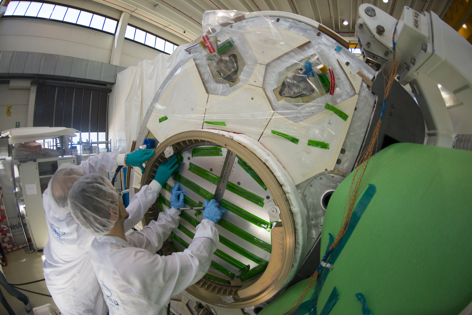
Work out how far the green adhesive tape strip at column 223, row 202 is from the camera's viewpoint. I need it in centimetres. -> 130.2 cm
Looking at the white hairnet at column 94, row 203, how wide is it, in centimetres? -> 22.3 cm
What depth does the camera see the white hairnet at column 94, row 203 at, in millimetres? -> 1148 mm
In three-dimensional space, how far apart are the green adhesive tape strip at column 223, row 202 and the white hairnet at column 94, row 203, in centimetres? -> 59.4 cm
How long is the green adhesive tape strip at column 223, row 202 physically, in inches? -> 21.8 in
